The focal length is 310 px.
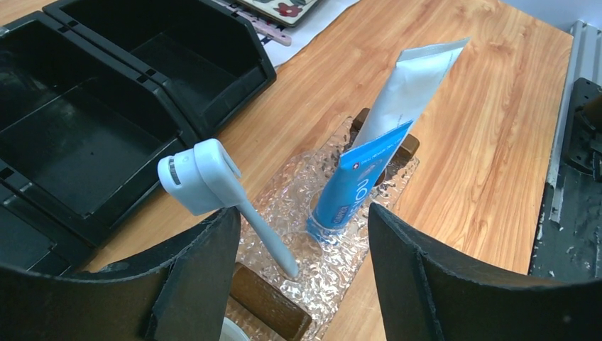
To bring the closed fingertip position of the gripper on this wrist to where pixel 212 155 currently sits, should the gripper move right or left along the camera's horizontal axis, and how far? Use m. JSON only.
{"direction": "left", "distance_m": 0.028}

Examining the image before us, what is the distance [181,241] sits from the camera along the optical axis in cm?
9.4

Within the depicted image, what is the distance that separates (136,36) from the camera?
0.360 metres

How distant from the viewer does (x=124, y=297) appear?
0.172 feet

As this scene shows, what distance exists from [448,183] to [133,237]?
12.92 inches

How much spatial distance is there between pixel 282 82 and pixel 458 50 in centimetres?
24.9

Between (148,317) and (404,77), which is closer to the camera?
(148,317)

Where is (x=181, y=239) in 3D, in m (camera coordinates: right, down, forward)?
(-0.039, 0.021, 0.096)

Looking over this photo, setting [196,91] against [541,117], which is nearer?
[196,91]

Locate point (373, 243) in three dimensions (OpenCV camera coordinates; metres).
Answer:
(0.030, 0.032, 0.139)

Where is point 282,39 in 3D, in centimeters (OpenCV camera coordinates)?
(-3.3, -18.0, 41.1)

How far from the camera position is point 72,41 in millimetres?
258

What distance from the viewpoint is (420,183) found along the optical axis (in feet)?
1.132

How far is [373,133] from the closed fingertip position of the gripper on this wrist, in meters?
0.077

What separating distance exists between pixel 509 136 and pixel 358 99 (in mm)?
212

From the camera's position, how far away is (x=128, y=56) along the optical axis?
25.9 centimetres

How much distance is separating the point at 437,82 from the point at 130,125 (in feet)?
0.959

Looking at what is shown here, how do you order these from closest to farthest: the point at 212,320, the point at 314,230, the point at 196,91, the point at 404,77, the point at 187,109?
1. the point at 212,320
2. the point at 404,77
3. the point at 314,230
4. the point at 187,109
5. the point at 196,91

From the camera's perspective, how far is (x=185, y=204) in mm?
106

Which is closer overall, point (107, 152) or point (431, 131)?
point (107, 152)

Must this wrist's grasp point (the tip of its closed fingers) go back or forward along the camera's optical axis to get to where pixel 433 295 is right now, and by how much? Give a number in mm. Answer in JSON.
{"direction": "back", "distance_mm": 74}

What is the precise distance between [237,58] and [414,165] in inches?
9.01

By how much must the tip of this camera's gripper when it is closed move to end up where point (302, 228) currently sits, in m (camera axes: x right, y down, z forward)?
(-0.001, 0.022, 0.074)

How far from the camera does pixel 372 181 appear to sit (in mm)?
188

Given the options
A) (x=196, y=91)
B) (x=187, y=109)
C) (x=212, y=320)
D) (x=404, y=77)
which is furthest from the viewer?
(x=196, y=91)

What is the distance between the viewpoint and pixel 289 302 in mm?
183

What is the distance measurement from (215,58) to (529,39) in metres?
0.545
